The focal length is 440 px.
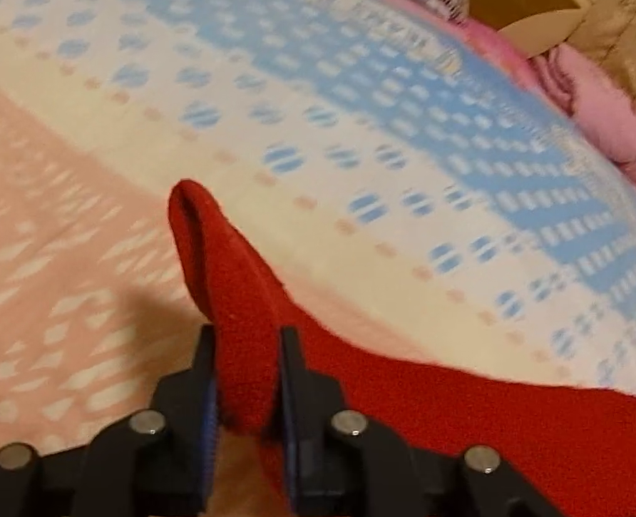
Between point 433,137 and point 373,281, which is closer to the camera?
point 373,281

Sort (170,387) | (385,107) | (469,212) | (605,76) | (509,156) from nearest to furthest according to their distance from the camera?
(170,387), (469,212), (385,107), (509,156), (605,76)

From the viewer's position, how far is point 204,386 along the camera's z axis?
3.50 inches

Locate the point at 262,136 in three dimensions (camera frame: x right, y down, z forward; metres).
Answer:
(-0.041, -0.092, 0.321)

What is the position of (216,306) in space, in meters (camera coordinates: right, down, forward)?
(-0.025, 0.012, 0.108)

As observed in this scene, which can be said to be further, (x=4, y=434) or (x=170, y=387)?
(x=4, y=434)

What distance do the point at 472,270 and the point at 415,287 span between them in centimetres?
7.3

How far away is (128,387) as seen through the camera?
165 millimetres

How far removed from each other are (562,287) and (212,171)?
35.3 centimetres

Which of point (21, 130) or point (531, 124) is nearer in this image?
point (21, 130)

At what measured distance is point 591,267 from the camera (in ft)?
1.563

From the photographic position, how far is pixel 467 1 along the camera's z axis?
135.3cm

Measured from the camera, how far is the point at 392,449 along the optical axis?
0.235ft

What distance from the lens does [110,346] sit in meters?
0.172

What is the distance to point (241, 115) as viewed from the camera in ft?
1.071

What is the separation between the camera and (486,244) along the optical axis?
14.52 inches

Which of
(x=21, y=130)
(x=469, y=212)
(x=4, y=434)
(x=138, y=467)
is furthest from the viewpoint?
(x=469, y=212)

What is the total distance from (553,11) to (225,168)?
64.53 inches

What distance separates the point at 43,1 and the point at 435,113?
48.8cm

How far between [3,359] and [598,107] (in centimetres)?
140.2

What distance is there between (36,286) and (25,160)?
9.0cm

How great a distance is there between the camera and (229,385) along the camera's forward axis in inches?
3.87

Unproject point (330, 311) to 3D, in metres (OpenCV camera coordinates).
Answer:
(0.007, 0.029, 0.243)
